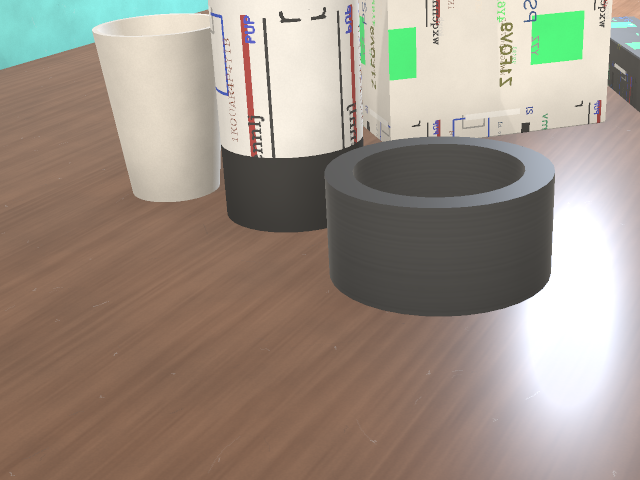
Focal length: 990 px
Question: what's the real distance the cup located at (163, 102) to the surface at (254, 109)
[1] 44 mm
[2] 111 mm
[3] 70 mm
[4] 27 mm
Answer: 3

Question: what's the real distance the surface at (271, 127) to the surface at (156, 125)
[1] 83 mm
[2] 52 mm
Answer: 1

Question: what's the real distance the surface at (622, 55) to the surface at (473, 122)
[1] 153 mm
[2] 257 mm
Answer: 1

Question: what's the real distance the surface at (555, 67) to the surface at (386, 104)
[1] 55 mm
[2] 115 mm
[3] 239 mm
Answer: 2

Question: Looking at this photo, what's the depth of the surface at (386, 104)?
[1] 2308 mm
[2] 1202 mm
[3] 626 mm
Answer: 3

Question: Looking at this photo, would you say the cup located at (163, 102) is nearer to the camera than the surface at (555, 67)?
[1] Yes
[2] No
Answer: 1

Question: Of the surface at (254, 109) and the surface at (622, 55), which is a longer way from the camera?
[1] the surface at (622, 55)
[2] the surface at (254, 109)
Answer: 1

